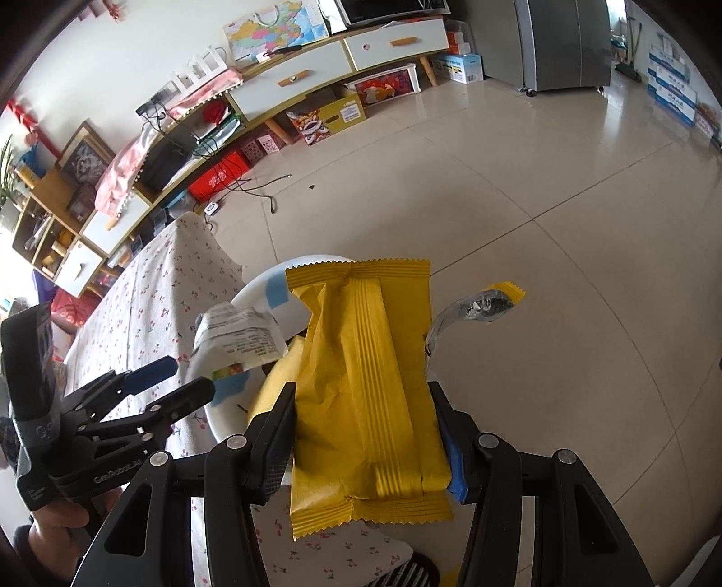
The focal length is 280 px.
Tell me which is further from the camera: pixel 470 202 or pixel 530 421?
pixel 470 202

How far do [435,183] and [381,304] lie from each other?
683mm

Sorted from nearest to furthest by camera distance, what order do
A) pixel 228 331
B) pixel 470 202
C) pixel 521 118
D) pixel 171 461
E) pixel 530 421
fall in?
pixel 171 461 → pixel 228 331 → pixel 530 421 → pixel 470 202 → pixel 521 118

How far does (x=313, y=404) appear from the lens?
9.8 centimetres

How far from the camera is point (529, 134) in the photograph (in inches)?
26.21

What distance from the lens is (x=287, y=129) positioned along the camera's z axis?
967mm

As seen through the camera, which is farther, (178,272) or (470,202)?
(470,202)

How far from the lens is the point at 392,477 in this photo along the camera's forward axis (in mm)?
74

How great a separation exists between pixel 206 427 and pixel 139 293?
0.26 metres

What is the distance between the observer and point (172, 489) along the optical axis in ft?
0.17

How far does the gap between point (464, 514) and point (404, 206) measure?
2.254ft

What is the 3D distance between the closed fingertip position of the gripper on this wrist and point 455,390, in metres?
0.37

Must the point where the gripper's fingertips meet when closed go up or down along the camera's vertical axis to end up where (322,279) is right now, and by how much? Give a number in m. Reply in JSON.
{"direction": "up", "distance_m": 0.055}

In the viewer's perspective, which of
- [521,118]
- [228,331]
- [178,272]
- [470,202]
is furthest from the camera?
[521,118]

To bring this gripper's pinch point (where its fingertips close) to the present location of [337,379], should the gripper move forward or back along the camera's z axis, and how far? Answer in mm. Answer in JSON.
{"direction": "back", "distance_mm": 27}

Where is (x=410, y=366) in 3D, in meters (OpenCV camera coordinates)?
(0.018, 0.019, 0.106)

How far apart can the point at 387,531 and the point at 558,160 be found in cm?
103.5

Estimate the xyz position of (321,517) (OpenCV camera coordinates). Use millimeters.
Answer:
(-13, 65, 73)

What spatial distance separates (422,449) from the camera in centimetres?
8.0

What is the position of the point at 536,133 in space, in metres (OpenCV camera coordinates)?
(0.597, -0.631, 0.658)

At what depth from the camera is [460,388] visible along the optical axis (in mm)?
453

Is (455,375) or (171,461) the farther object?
(455,375)

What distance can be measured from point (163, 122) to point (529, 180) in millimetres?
1296

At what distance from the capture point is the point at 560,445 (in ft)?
1.16

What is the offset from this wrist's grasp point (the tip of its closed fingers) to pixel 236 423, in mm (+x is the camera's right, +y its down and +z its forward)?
(-113, 57, 87)

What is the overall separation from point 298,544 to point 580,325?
0.57 metres

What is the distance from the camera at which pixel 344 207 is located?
2.372 ft
